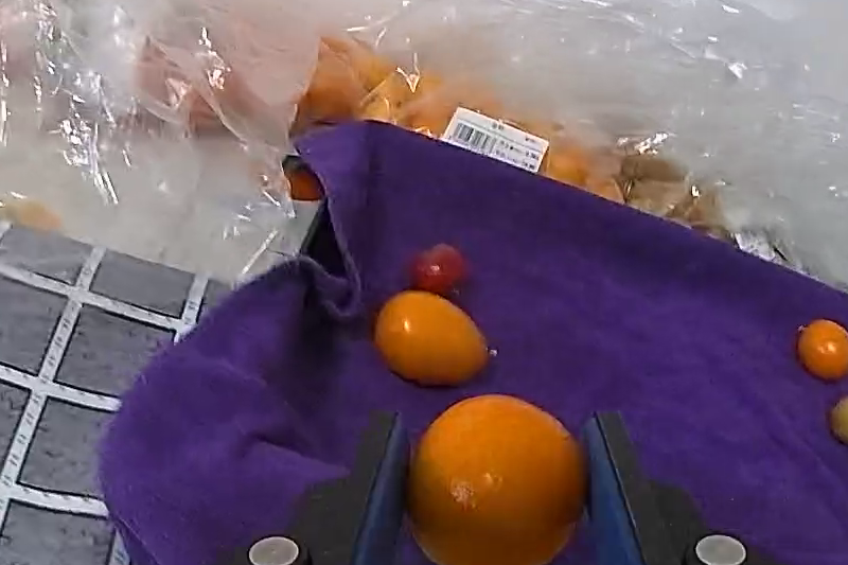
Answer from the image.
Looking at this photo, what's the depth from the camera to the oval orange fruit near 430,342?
8.7 inches.
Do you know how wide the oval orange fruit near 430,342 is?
1.6 inches.
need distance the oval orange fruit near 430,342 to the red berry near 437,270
2.0 inches.
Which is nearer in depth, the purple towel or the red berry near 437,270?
The red berry.
